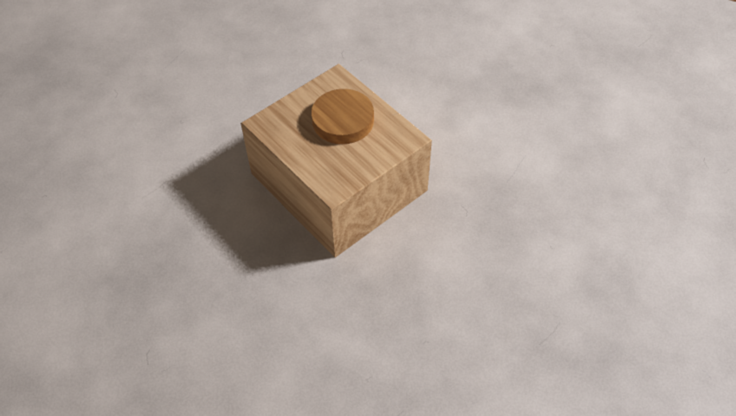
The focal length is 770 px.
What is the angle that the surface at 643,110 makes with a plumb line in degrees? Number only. 90
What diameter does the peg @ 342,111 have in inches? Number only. 1.2
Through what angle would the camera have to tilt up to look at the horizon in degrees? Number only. 54
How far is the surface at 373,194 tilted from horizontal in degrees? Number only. 90
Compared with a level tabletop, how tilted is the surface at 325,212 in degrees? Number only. 90
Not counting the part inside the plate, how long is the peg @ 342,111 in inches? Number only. 0.3
